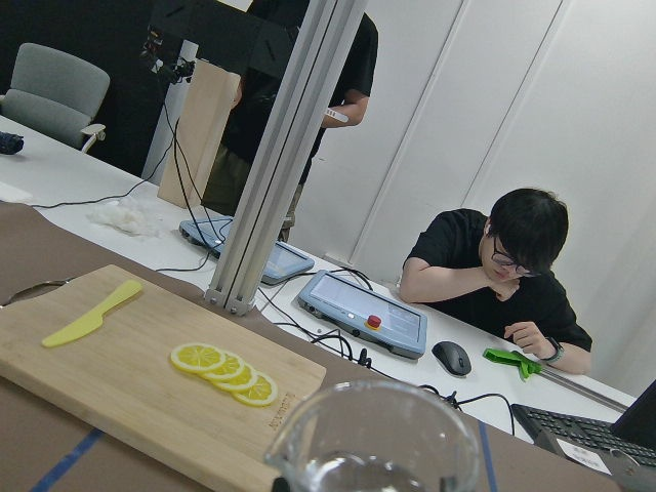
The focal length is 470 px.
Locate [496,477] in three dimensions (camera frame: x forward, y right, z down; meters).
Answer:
(0.570, 0.202, 0.280)

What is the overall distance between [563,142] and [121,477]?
2467mm

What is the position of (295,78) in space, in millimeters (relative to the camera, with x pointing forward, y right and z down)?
(590, -42, -207)

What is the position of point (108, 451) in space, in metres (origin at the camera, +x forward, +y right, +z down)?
(0.397, -0.186, 0.174)

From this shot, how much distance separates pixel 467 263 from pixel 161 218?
85.7 centimetres

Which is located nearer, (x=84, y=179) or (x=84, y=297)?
(x=84, y=297)

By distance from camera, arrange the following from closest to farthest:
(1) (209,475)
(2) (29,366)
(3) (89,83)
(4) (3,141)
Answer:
(1) (209,475) < (2) (29,366) < (4) (3,141) < (3) (89,83)

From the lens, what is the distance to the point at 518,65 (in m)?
2.291

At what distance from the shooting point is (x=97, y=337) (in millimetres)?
497

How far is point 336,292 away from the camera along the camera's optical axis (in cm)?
111.8

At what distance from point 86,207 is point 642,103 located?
2428 millimetres

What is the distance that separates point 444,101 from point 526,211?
4.444 feet

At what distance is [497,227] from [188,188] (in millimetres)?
848

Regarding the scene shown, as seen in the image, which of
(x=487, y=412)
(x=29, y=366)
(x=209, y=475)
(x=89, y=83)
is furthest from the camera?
(x=89, y=83)

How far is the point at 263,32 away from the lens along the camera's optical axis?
3.890ft

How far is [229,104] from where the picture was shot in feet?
4.331

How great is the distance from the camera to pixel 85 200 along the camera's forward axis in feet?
3.708

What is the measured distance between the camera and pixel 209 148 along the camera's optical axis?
1.328 m

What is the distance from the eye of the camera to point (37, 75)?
7.748ft

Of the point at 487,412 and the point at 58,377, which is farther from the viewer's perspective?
the point at 487,412

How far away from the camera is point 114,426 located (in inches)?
16.09

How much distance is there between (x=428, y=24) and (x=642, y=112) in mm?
1105

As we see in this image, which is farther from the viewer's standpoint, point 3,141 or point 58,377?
point 3,141
